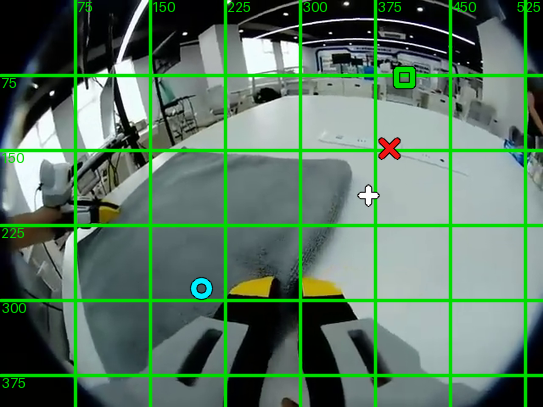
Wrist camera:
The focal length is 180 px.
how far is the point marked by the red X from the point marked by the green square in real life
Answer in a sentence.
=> distance from the point marked by the green square to the point marked by the red X is roughly 98.4 inches
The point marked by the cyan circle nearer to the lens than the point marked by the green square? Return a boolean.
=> true
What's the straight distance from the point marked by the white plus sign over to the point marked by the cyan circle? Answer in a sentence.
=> Measured point to point, the point marked by the white plus sign and the point marked by the cyan circle are 7.3 inches apart.
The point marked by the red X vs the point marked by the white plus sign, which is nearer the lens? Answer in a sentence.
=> Weighing the point marked by the red X against the point marked by the white plus sign for camera distance, the nearer is the point marked by the white plus sign.
